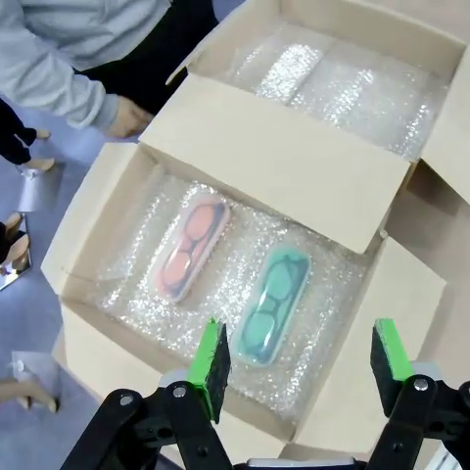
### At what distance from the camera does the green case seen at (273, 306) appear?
457 mm

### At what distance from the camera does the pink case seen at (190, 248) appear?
509 mm

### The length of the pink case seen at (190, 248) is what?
163 mm

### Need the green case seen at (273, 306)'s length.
164 mm

